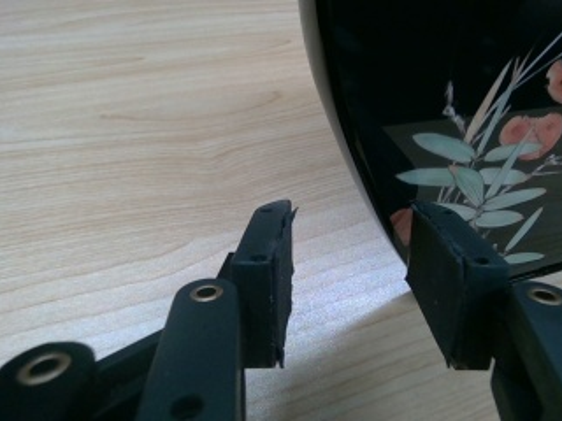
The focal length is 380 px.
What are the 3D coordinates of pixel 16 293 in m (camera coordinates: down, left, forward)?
(0.030, 0.095, 0.145)

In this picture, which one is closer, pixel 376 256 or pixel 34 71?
pixel 376 256

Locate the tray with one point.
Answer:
(506,114)

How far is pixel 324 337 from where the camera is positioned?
13.3 cm

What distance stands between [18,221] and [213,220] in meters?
0.079

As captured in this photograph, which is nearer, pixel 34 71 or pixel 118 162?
pixel 118 162

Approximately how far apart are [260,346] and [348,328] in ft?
0.209

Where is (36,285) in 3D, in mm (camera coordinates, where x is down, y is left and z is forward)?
(27, 90, 148)

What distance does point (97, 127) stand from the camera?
206 mm

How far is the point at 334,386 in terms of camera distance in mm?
123

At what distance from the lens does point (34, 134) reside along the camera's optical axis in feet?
0.663

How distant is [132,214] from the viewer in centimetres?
16.9

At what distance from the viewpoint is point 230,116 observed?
21.2 cm

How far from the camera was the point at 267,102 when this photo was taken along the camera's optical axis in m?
0.222

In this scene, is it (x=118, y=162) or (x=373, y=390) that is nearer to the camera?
(x=373, y=390)

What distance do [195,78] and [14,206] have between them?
11.9 centimetres

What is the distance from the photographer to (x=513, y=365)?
0.213ft
